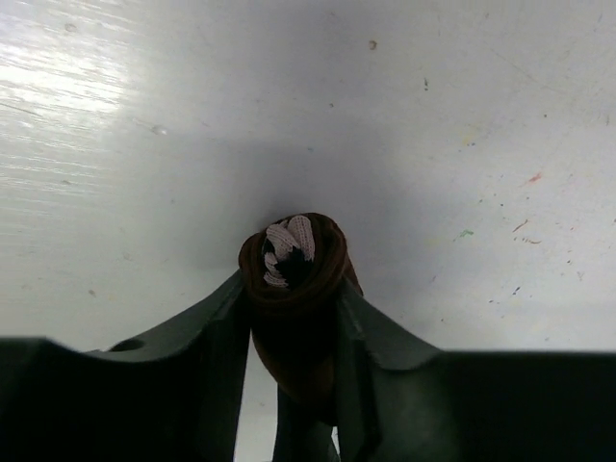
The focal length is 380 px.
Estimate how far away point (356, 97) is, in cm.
13.1
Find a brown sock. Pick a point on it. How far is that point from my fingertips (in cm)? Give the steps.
Where the fingertips would meet: at (291, 278), depth ≈ 14.9 cm
Brown sock: at (292, 313), depth ≈ 12.2 cm
Forward = object depth - fingertip depth = 12.2 - 14.9 = -2.7 cm
Right of the fingertips ≈ 0.1 cm
Down from the fingertips ≈ 0.8 cm
Straight-line distance = √(forward² + right² + down²) = √((-2.7)² + 0.1² + 0.8²) = 2.8 cm
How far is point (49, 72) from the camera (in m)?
0.107
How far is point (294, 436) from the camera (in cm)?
14.2
